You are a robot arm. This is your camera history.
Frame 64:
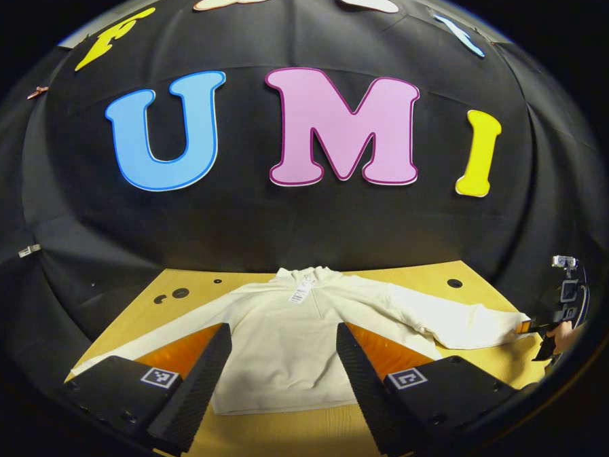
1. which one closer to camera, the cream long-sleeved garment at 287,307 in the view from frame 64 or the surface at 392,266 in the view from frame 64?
The cream long-sleeved garment at 287,307 in the view from frame 64 is the nearer one.
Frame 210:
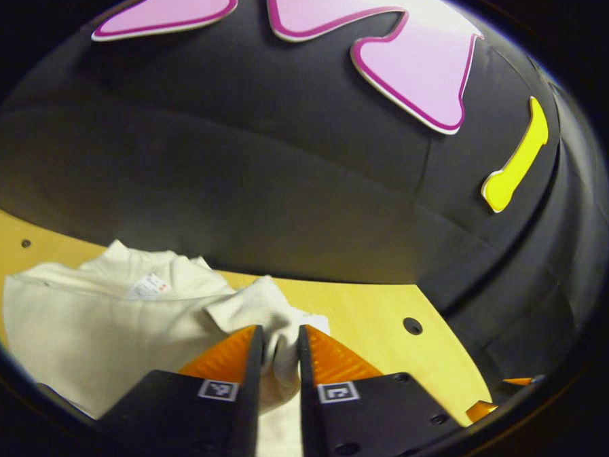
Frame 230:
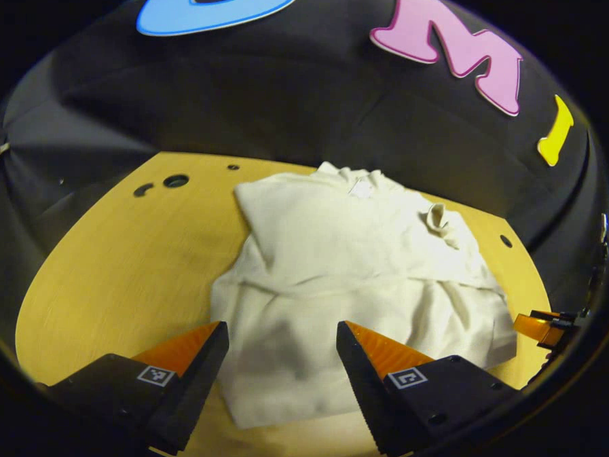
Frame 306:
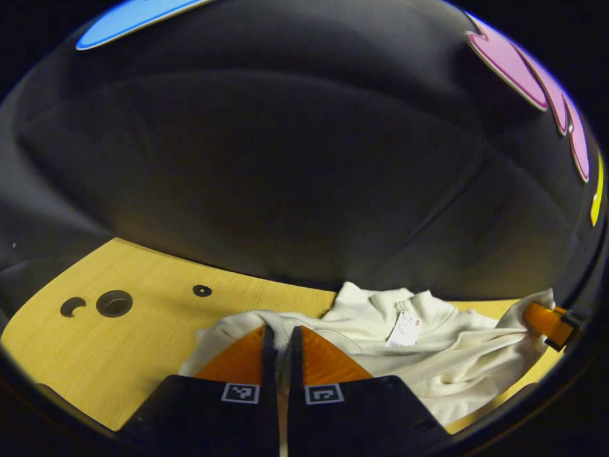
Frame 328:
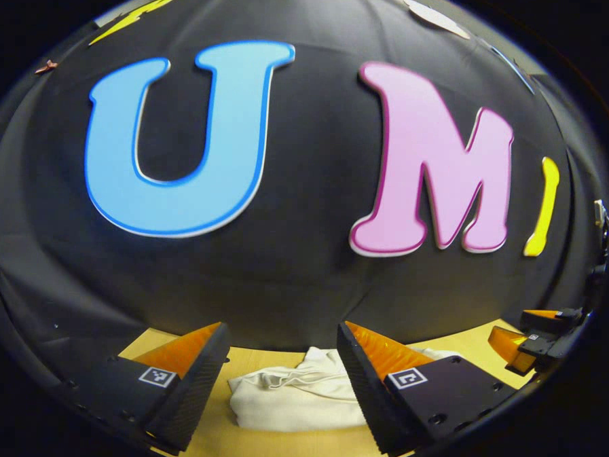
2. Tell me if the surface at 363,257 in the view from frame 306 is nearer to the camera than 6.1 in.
No.
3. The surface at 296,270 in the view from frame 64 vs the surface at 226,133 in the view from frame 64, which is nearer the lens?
The surface at 226,133 in the view from frame 64 is closer to the camera.
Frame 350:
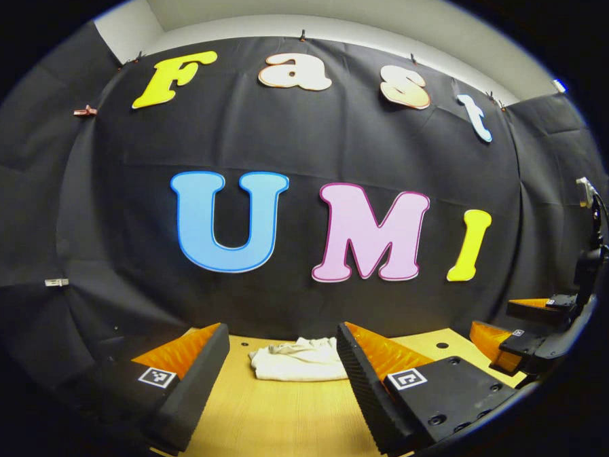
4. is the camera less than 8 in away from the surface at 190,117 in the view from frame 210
Yes.
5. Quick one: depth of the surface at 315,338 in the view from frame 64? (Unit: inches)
Estimated at 16 in.
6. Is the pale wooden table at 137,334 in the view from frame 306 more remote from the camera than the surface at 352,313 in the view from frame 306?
No.
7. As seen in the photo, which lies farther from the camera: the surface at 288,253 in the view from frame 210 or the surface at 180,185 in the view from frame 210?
I'd go with the surface at 288,253 in the view from frame 210.
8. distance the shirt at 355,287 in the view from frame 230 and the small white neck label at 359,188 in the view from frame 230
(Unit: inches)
Around 10 in, point to point.
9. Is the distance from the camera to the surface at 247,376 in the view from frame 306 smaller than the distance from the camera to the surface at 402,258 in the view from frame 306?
Yes.
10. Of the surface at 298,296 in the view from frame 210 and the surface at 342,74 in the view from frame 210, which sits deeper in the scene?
That's the surface at 298,296 in the view from frame 210.
